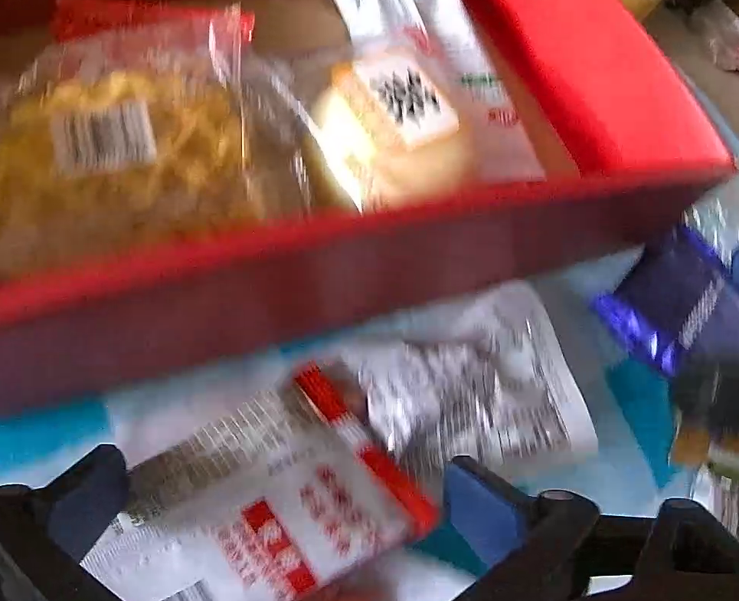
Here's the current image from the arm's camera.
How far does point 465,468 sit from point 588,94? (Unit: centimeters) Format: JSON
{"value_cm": 19.8}

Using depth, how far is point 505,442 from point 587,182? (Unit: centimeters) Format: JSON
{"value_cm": 8.6}

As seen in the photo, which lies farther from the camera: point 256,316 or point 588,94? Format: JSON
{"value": "point 588,94"}

